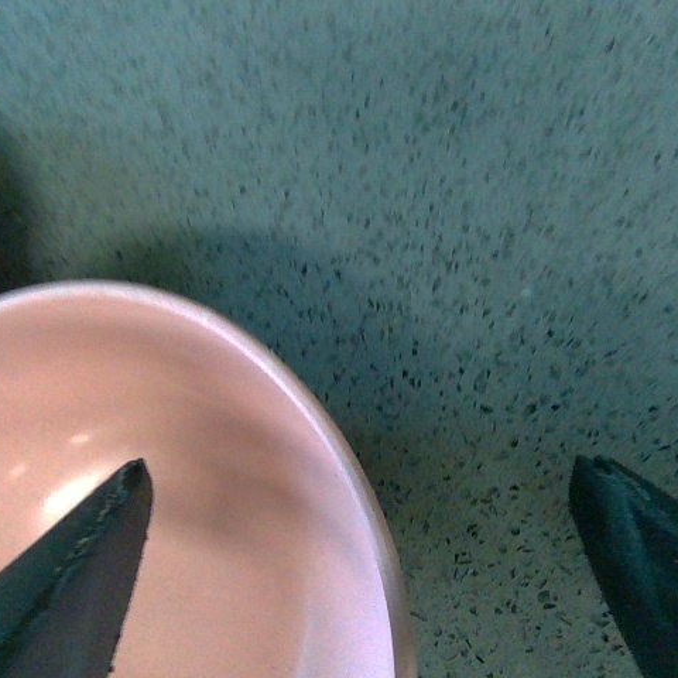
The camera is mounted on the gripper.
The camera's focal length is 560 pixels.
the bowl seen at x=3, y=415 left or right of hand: left
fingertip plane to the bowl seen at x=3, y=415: 1.5 inches
